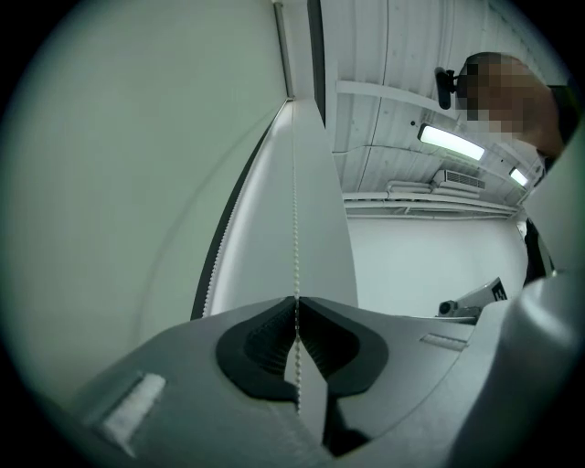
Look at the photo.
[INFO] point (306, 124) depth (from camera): 49.2cm.
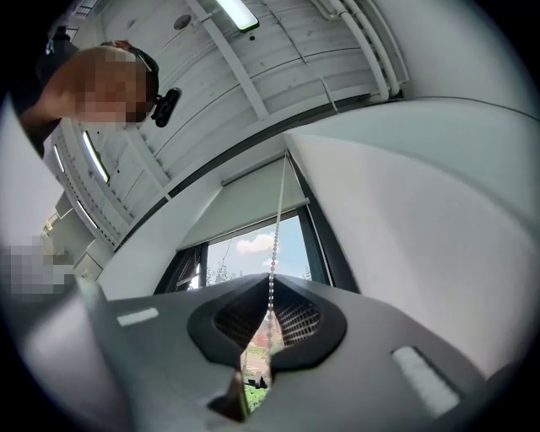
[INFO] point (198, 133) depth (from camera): 123.5cm.
